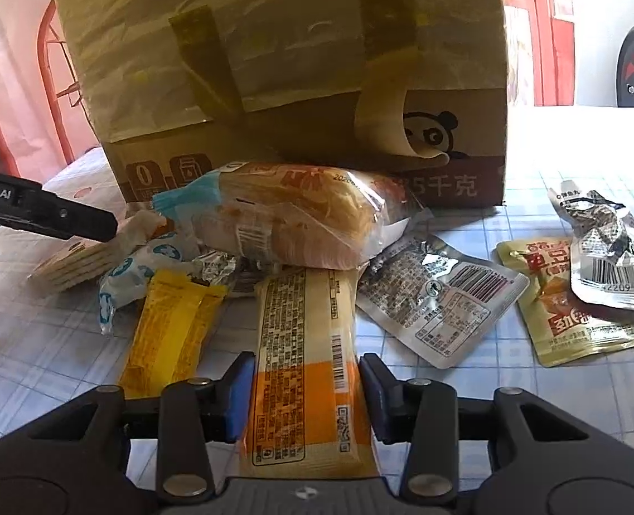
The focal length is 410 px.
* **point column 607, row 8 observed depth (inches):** 42.9
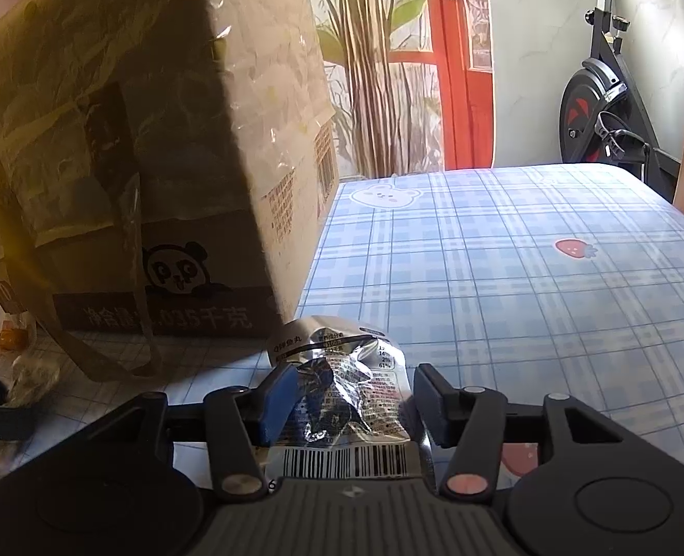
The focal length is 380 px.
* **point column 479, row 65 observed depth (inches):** 20.9
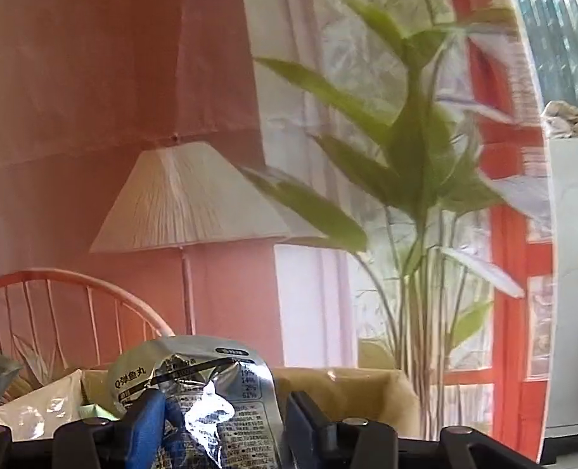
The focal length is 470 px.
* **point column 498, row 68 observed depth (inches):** 22.7
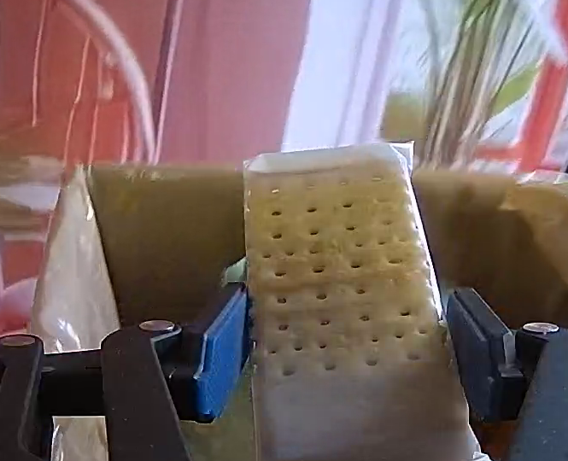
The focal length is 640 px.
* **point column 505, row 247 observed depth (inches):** 13.3
